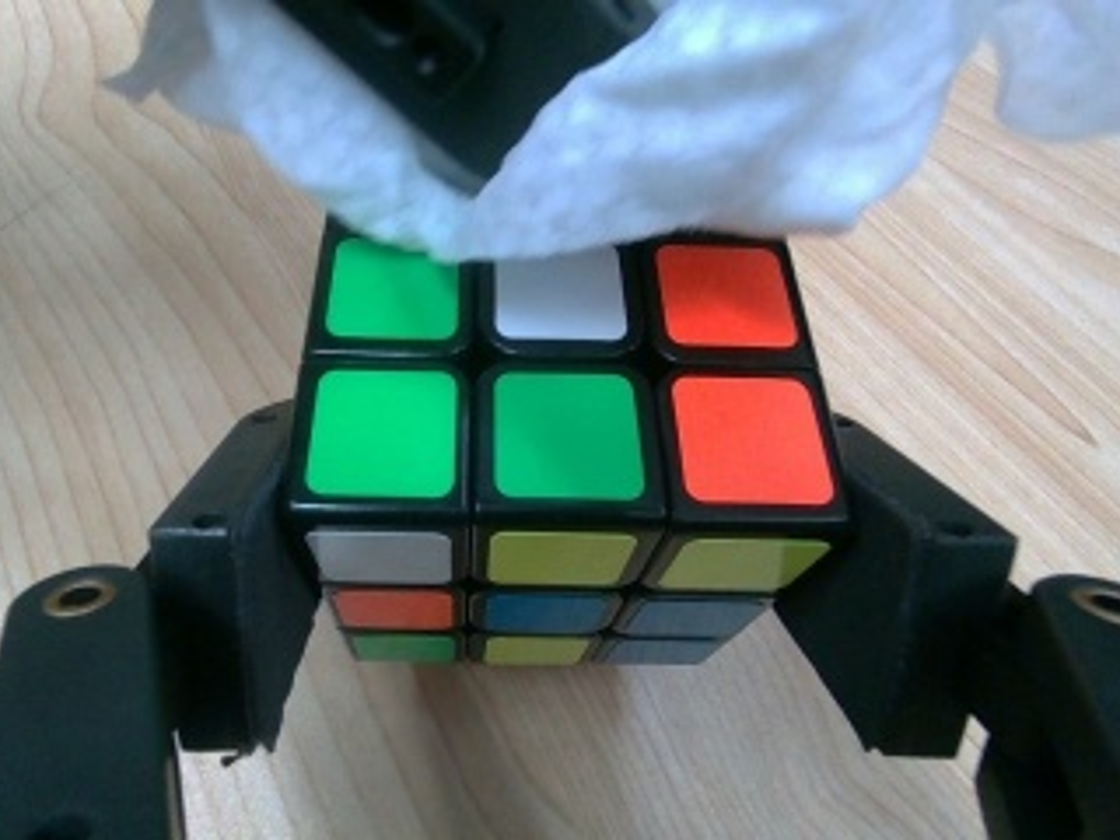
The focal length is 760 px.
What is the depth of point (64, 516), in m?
0.151
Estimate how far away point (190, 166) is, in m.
0.209
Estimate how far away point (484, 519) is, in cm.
6.6
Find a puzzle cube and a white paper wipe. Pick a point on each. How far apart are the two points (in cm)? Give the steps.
Puzzle cube: at (565, 502), depth ≈ 6.6 cm
White paper wipe: at (750, 124), depth ≈ 5.8 cm
Offset in the image plane ≈ 3.3 cm
Depth offset = 6.6 - 5.8 = 0.8 cm
Straight-line distance = √(offset in the image plane² + depth offset²) = √(3.3² + 0.8²) = 3.4 cm
